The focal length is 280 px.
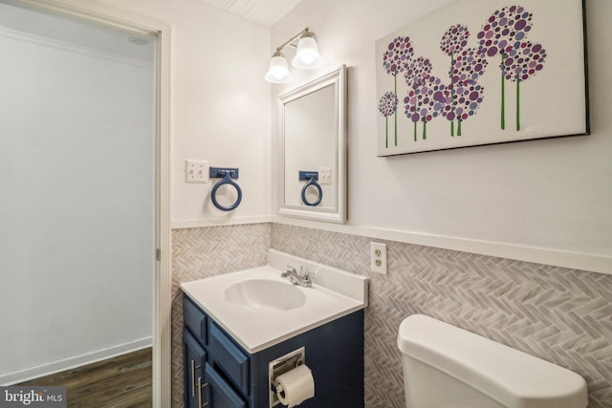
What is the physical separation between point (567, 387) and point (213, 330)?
1058 mm

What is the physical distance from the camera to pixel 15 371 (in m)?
1.87

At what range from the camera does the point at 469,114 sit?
0.85 m

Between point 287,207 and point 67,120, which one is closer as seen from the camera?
point 287,207

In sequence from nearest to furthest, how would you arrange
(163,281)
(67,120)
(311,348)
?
(311,348)
(163,281)
(67,120)

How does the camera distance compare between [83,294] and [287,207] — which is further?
[83,294]

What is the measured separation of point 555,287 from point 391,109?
73 centimetres

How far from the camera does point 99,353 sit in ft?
6.97

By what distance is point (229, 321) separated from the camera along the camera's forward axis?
1.01m

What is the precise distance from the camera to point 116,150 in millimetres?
2158

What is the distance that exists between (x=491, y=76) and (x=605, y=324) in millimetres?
673

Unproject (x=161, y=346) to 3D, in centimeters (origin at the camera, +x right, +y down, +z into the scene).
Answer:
(-72, 71, 141)

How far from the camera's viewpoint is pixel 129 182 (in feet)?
7.27

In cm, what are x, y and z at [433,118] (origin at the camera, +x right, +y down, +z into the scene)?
(42, -28, 94)

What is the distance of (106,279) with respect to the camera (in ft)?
7.06

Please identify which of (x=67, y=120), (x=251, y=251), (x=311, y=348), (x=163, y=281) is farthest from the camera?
(x=67, y=120)

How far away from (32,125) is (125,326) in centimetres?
157

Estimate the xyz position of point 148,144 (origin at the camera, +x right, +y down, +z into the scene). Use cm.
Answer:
(-126, -48, 228)

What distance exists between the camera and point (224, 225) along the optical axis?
5.20 ft

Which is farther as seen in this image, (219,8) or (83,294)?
(83,294)

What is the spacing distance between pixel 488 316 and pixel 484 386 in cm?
22

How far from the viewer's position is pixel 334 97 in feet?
4.30

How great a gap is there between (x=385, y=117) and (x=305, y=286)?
0.84 metres
